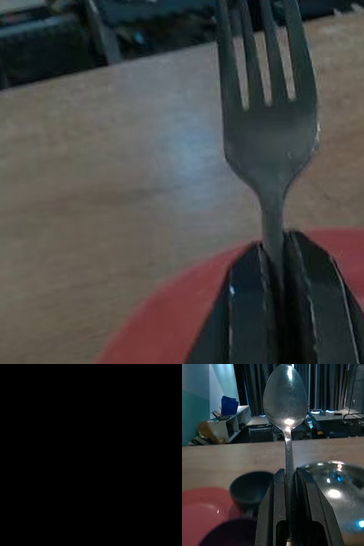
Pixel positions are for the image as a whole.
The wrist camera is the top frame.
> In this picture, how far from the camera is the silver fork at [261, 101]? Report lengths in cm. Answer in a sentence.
The silver fork at [261, 101] sits about 12.7 cm away.
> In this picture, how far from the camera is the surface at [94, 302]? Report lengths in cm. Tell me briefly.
Around 26.4 cm.
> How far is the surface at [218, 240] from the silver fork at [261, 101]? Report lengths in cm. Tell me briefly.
Somewhere around 16.6 cm.
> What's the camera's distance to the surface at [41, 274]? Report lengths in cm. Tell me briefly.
Roughly 29.2 cm.
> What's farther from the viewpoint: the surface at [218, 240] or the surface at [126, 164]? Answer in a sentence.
The surface at [126, 164] is the farther one.
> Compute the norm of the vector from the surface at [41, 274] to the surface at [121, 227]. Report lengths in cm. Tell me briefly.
Estimated: 5.1 cm.
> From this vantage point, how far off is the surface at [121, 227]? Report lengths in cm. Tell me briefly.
Estimated at 31.3 cm.
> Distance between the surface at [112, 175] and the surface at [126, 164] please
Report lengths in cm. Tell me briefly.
1.4 cm or so.
